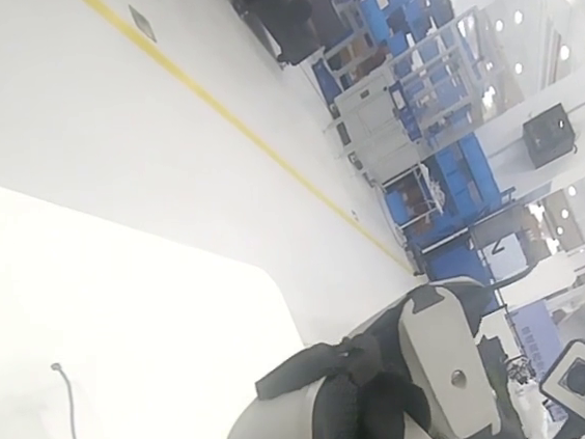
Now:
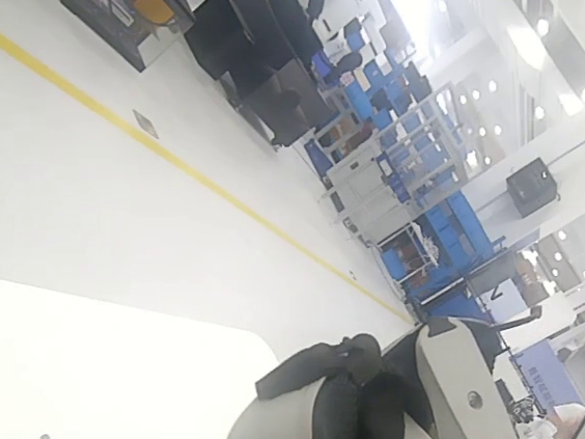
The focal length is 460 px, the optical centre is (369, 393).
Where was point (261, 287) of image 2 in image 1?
[260, 221]
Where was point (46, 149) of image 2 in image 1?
[31, 43]
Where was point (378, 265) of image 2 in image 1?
[381, 206]
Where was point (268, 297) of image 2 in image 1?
[266, 232]
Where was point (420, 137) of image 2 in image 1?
[437, 68]
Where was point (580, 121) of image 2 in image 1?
out of view
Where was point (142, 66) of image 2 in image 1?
out of view
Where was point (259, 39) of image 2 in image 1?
out of view
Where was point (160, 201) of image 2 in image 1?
[155, 115]
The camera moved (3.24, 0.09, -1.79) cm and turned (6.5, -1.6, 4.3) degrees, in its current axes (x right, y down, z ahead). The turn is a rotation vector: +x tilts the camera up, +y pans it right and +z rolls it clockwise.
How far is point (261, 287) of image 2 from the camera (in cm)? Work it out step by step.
Same point in image 1: (260, 221)
Lens distortion: small
Corrected for the turn = (260, 221) rotated by (-6.5, 1.6, -4.3) degrees = (267, 287)
Disparity in x = 267 - 261 = 6 px, too small to triangulate
Depth ≈ 273.6 cm
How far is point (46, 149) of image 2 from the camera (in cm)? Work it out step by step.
Same point in image 1: (31, 43)
Lens distortion: small
Corrected for the turn = (31, 43) rotated by (-6.5, 1.6, -4.3) degrees = (52, 147)
Disparity in x = 52 - 46 = 6 px, too small to triangulate
Depth ≈ 163.8 cm
